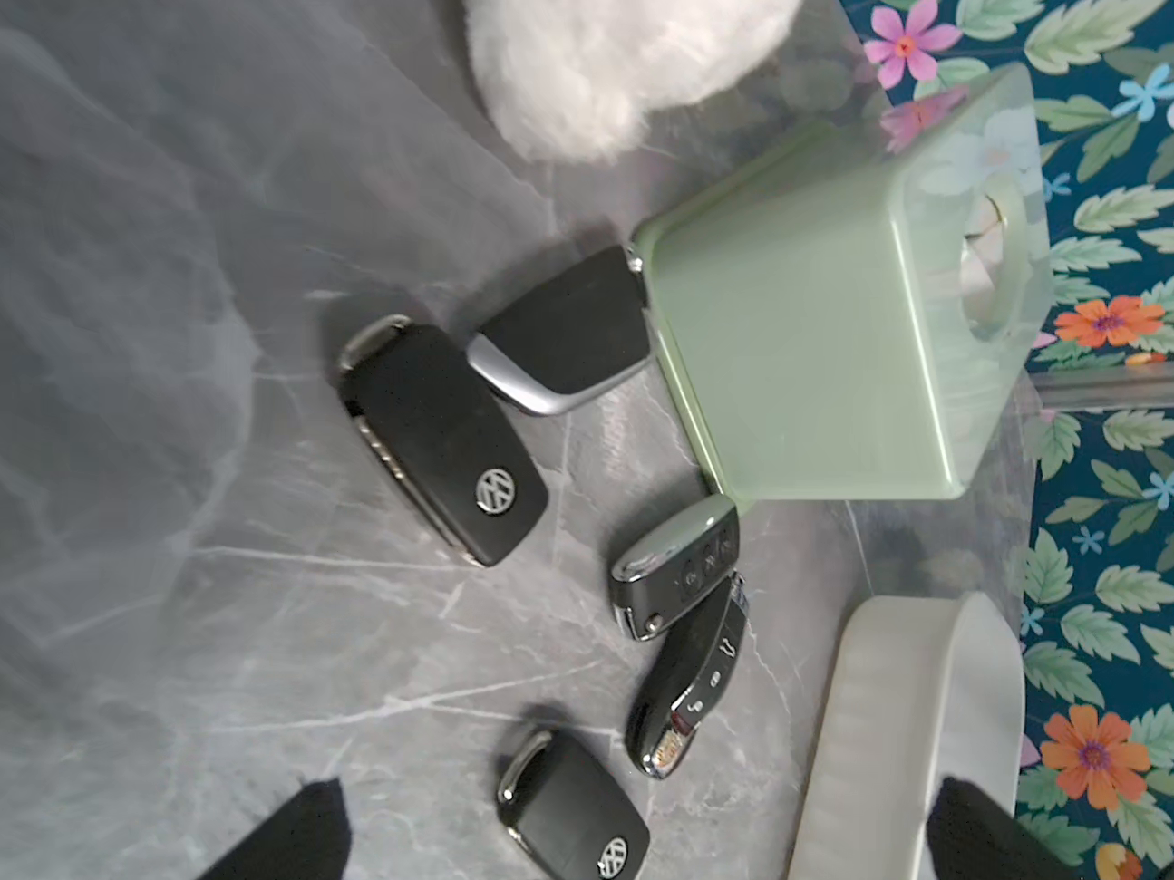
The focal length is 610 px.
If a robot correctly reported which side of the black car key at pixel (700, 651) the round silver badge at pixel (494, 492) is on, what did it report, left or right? left
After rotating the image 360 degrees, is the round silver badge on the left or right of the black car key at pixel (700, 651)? left
